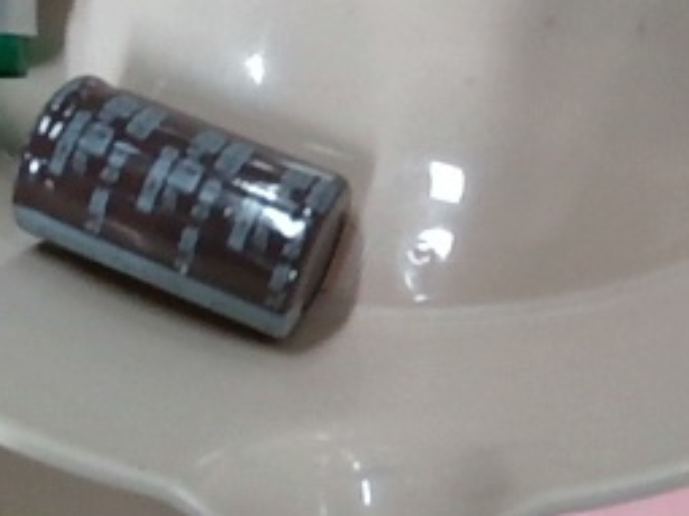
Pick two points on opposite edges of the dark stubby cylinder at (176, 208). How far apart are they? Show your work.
Actual size ≈ 3.0 cm
Endpoints: (146, 283), (210, 125)
Size in pixels = √((210 - 146)² + (283 - 125)²) = 170 px
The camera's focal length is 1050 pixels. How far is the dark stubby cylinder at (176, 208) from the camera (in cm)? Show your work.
Distance from the camera = focal length × actual size / size in pixels = 1050 × 3.0 / 170 = 18.5 cm
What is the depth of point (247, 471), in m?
0.149
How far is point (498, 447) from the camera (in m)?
0.158
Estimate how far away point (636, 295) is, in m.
0.187
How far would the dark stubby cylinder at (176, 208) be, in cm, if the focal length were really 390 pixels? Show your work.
Distance from the camera = focal length × actual size / size in pixels = 390 × 3.0 / 170 = 6.9 cm
